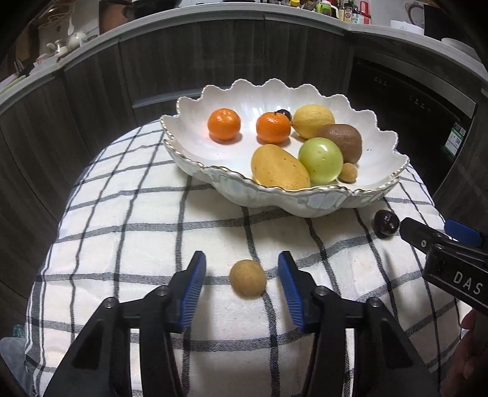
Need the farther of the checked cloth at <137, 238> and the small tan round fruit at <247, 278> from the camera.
the checked cloth
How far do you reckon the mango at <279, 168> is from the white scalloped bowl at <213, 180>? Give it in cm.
about 5.9 cm
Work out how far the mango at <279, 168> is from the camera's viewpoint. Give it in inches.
about 6.0 in
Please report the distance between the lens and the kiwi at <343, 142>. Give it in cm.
about 17.9 cm
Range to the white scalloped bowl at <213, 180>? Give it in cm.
about 12.4 cm
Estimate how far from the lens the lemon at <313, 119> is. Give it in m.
about 0.214 m
